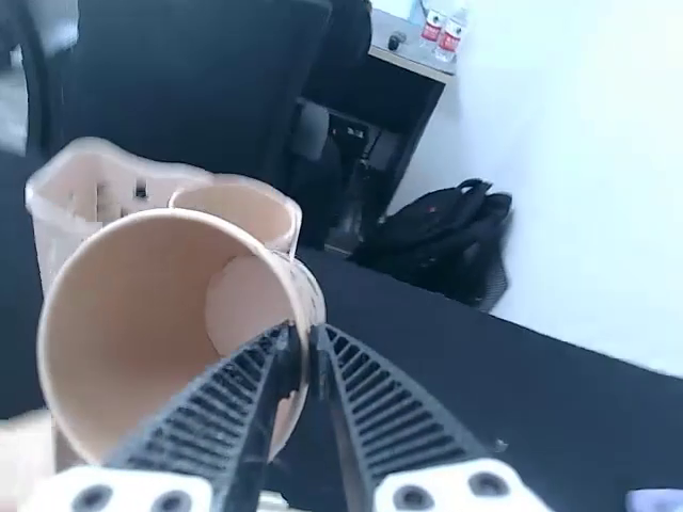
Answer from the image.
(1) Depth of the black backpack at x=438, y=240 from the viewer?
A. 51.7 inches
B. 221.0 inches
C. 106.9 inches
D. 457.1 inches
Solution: A
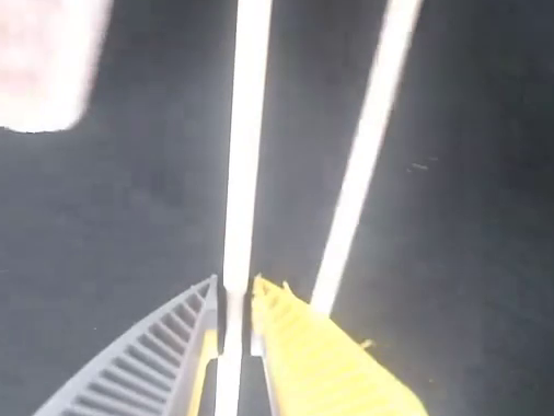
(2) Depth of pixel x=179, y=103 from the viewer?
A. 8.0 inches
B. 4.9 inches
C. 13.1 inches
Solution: A
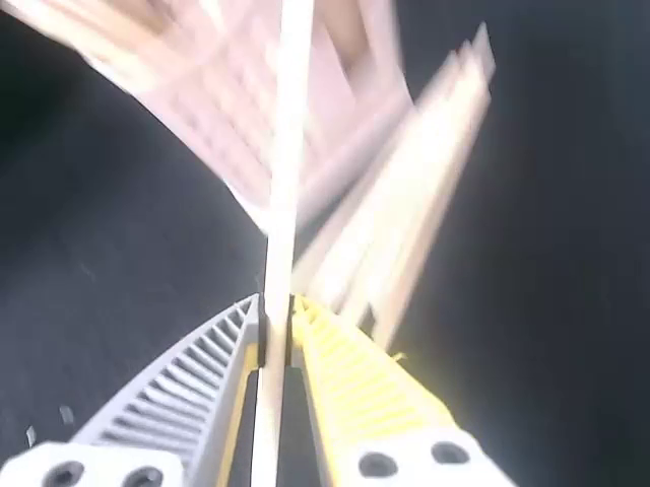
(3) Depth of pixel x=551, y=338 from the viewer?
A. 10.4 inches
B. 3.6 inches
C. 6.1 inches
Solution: A
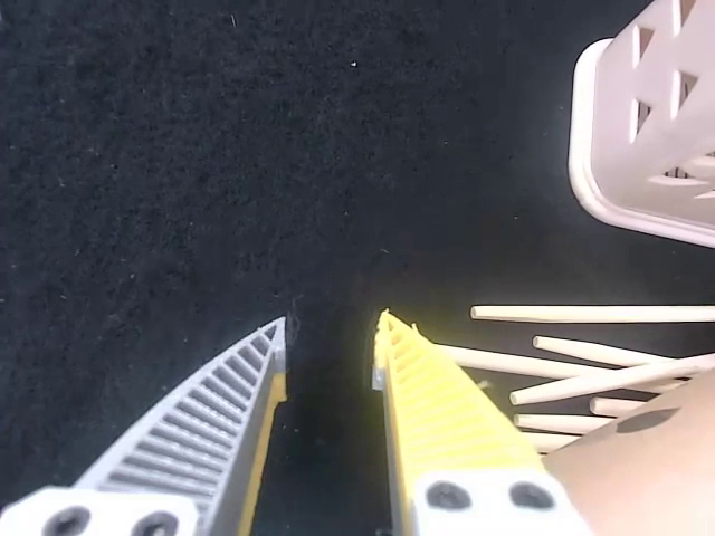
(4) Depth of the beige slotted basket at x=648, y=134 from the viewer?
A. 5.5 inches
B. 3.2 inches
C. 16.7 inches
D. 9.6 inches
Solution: A
